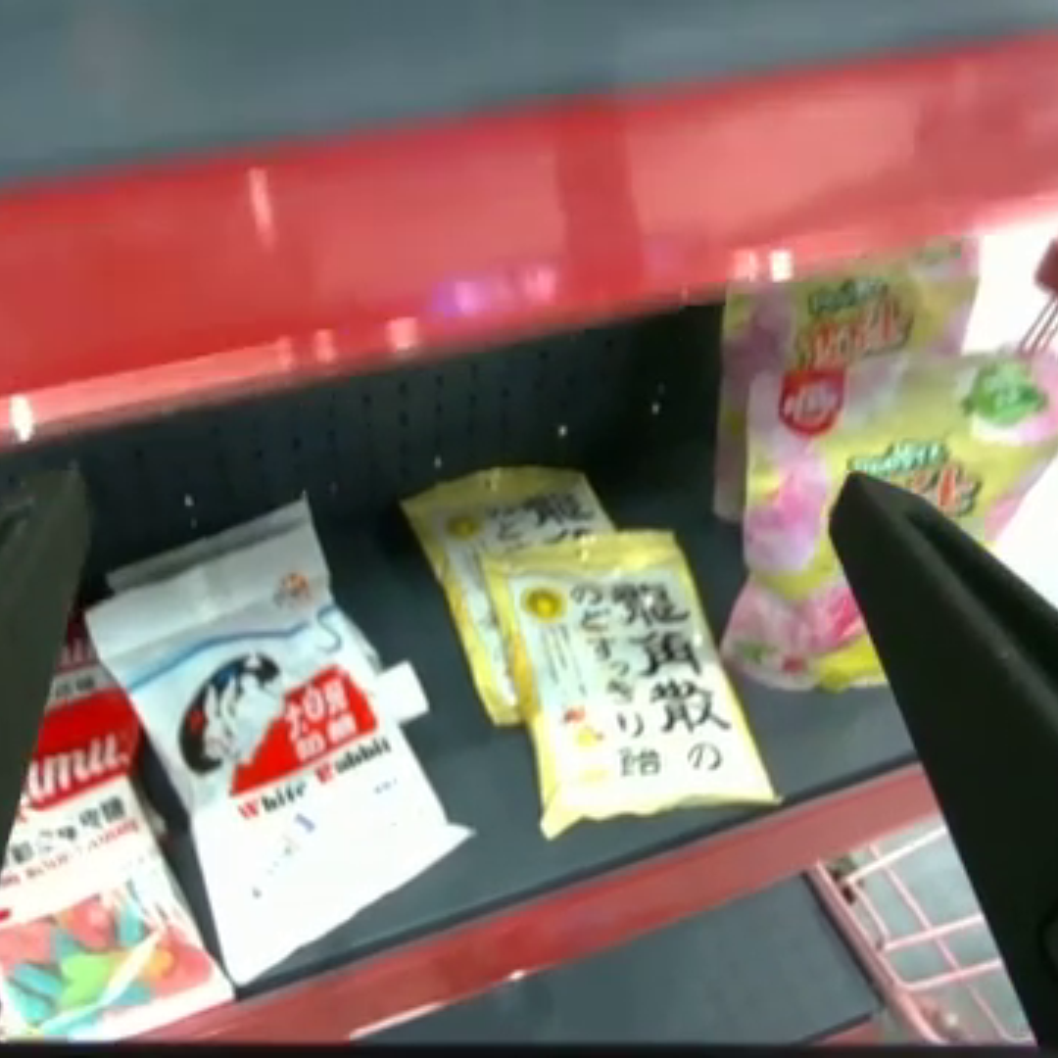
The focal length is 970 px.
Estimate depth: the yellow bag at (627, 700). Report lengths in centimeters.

about 54.7 cm

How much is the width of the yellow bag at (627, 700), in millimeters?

about 119 mm

